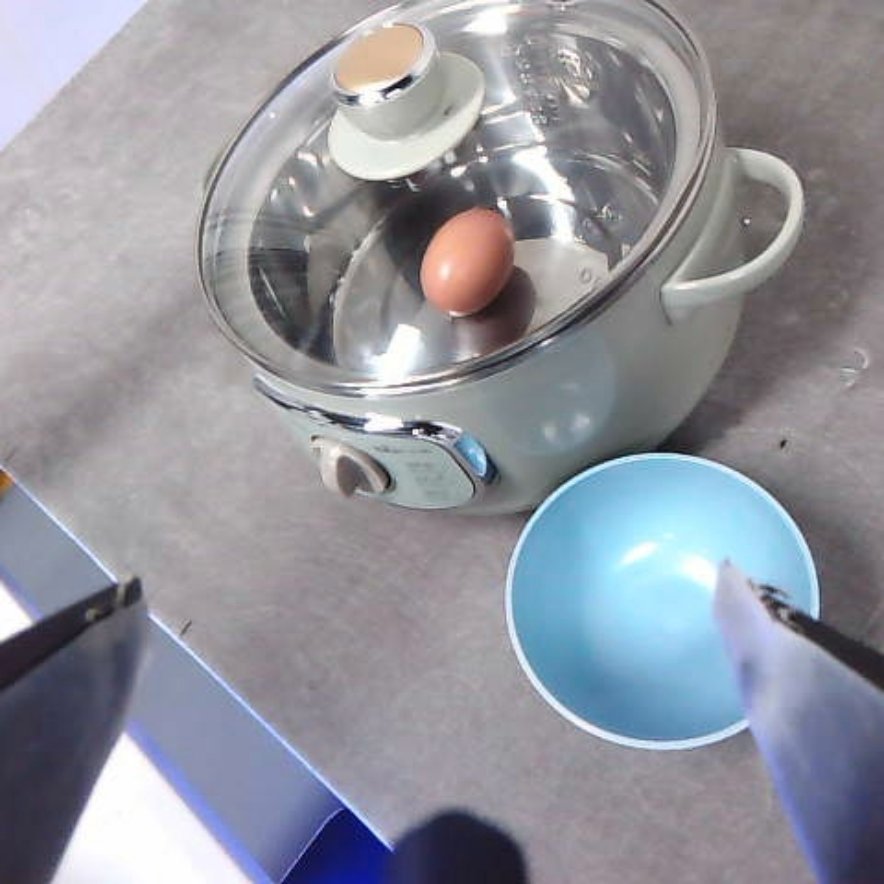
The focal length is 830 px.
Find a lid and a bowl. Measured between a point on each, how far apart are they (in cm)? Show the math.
Lid: pixel (575, 111), depth ≈ 39.5 cm
Bowl: pixel (656, 597), depth ≈ 37.3 cm
Difference across the image ≈ 22.9 cm
Depth difference = 39.5 − 37.3 = 2.2 cm
Straight-line distance = √(difference across the image² + depth difference²) = √(22.9² + 2.2²) = 23.0 cm
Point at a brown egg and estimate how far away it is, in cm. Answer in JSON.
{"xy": [466, 258], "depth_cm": 40.1}
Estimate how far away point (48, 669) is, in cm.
9.9
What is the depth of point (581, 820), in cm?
35.1
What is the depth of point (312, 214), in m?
0.43
